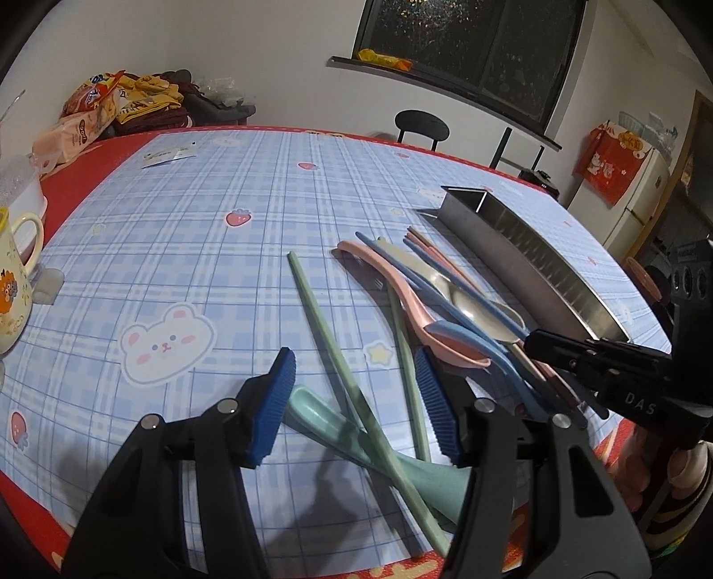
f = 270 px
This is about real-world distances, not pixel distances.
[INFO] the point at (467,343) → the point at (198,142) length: 0.49 m.
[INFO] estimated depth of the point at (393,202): 0.32 m.
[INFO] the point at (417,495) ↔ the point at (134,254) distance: 0.26 m.
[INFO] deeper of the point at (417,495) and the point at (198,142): The point at (198,142).
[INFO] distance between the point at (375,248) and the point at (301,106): 1.14 m.
